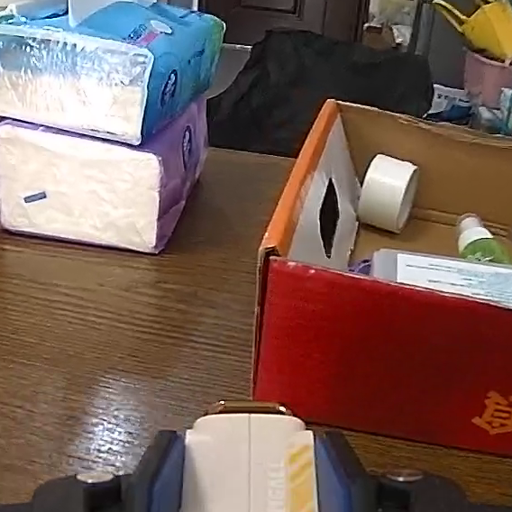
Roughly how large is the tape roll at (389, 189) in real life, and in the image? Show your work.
True size ≈ 4.4 cm
Opposite edges: (376, 228), (398, 159)
Size in pixels = √((398 − 376)² + (228 − 159)²) = 72 px
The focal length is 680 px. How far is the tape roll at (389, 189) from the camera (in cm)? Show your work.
Distance = focal length × true size ÷ size in pixels = 680 × 4.4 ÷ 72 = 41.6 cm
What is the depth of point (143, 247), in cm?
36.7
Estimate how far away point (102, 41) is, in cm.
31.6
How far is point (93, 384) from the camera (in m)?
0.27
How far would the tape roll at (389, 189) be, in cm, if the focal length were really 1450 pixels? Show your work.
Distance = focal length × true size ÷ size in pixels = 1450 × 4.4 ÷ 72 = 88.6 cm
